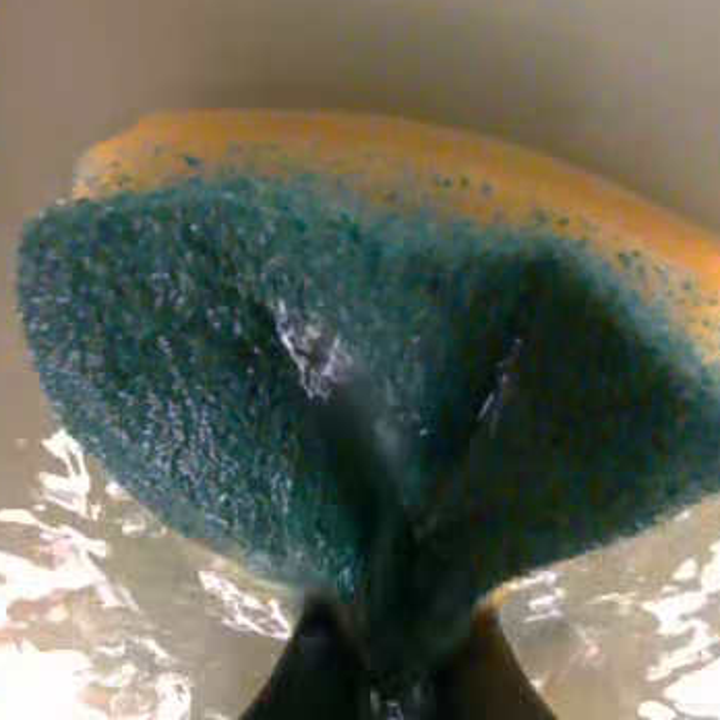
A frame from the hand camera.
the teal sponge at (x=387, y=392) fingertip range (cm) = 3.2
